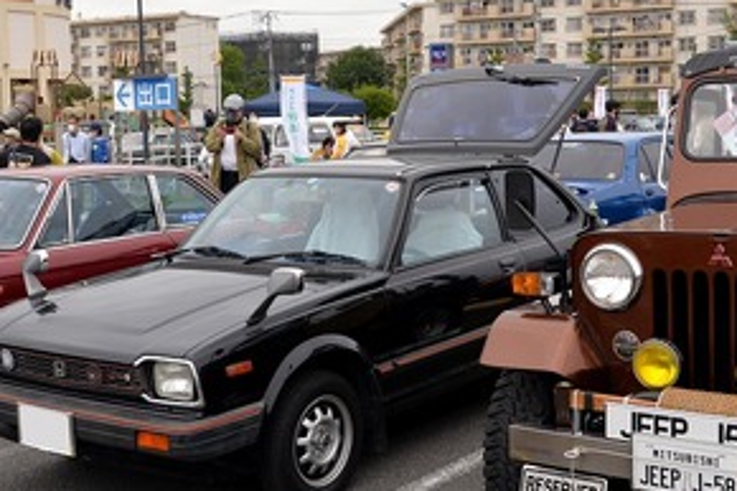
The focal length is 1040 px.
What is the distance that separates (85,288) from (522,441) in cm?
282

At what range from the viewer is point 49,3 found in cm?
5508

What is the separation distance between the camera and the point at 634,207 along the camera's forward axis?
9686 mm

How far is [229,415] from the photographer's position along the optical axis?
437 centimetres

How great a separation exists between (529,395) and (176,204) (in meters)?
4.54

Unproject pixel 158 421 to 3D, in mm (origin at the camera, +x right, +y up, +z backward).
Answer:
(-846, -710, -4331)

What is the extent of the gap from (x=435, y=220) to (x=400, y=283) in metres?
0.58

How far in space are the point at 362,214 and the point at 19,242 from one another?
2.60m

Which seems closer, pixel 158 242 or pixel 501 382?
pixel 501 382

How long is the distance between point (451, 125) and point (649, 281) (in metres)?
5.99

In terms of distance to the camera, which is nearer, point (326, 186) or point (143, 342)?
point (143, 342)

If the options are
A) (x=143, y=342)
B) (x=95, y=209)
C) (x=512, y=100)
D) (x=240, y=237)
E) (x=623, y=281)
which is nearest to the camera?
(x=623, y=281)

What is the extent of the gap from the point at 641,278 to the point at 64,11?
5594 cm

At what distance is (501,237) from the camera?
6181 millimetres

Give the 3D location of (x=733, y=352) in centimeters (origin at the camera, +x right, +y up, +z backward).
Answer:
(118, -35, -331)

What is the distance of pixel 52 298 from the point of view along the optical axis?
5323 millimetres

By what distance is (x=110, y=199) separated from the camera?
7.45 m

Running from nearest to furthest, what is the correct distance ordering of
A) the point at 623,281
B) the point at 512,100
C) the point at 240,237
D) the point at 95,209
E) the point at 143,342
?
the point at 623,281 < the point at 143,342 < the point at 240,237 < the point at 95,209 < the point at 512,100

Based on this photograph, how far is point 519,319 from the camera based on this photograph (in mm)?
3832

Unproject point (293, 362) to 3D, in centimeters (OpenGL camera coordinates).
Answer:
(-32, -51, -462)

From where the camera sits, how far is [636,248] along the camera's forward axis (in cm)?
346

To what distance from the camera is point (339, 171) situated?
582cm

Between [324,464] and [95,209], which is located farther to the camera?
[95,209]
